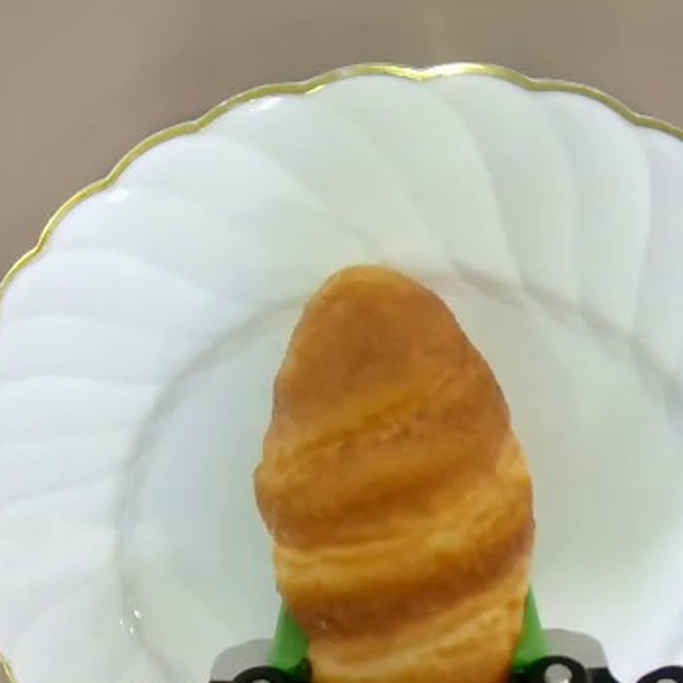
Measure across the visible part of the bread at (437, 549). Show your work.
Actual size: about 4.4 cm
Edge pixels: (273, 560), (533, 543)
Apparent size = sqrt((533 - 273)^2 + (560 - 543)^2) = 261 px
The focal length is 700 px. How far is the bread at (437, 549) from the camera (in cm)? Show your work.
Distance from the camera = focal length * actual size / apparent size = 700 * 4.4 / 261 = 11.8 cm
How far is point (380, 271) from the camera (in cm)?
11.8
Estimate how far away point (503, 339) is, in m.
0.137
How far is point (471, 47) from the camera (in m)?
0.120
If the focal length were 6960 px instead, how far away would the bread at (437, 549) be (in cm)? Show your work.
Distance from the camera = focal length * actual size / apparent size = 6960 * 4.4 / 261 = 117.3 cm
